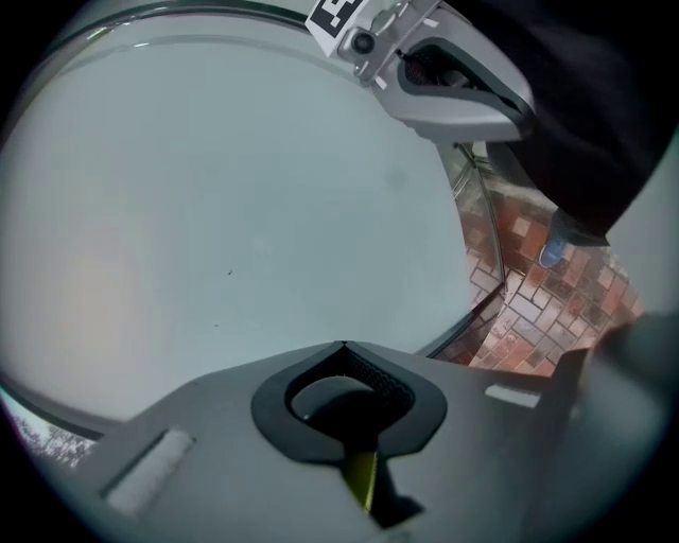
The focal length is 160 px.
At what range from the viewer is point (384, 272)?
10.83 inches

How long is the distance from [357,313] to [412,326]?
15.7cm

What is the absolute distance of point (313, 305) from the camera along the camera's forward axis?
213 millimetres

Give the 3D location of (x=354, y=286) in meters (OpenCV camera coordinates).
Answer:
(0.022, 0.027, 0.246)

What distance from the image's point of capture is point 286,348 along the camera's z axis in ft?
0.637

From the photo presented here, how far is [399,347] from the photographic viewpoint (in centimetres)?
30.2

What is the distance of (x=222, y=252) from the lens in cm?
15.5

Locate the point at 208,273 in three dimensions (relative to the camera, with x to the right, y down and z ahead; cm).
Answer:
(-14.6, 0.4, 14.7)

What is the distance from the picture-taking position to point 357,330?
0.817 feet

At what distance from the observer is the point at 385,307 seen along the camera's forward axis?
27.9cm

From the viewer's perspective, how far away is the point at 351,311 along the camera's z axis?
0.244m

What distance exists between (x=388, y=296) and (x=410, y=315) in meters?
0.082

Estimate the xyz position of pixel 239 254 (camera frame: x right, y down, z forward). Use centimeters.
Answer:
(-11.6, -1.8, 16.5)

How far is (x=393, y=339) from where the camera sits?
0.292 meters
